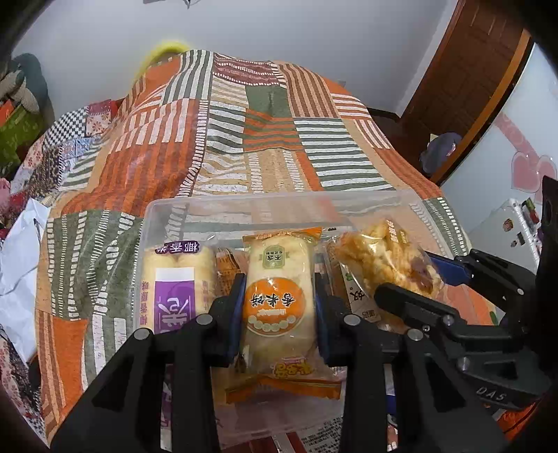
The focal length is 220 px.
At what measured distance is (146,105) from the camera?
0.33 m

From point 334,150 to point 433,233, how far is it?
246 millimetres

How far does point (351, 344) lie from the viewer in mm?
68

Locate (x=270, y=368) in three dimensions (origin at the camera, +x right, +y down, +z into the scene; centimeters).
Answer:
(-0.4, 6.5, 8.1)

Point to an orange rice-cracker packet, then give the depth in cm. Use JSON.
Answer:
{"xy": [277, 296], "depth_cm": 9.4}

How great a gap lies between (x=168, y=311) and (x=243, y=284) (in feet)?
0.14

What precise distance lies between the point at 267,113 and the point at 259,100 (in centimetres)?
3.9

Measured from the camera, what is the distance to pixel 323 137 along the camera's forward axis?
0.42 m

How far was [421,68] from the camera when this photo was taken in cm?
129.6

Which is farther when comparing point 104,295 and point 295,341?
point 104,295

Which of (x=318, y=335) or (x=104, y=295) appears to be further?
(x=104, y=295)

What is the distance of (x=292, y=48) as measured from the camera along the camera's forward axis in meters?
1.06

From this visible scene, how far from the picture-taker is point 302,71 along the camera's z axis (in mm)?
511

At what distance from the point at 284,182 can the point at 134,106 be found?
0.42m

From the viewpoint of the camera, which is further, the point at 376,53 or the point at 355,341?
the point at 376,53

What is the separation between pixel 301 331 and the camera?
85 mm

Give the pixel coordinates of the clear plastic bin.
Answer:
[174,208]

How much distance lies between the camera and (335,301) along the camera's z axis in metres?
0.09

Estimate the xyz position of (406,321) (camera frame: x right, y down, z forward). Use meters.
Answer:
(0.067, 0.051, 0.091)
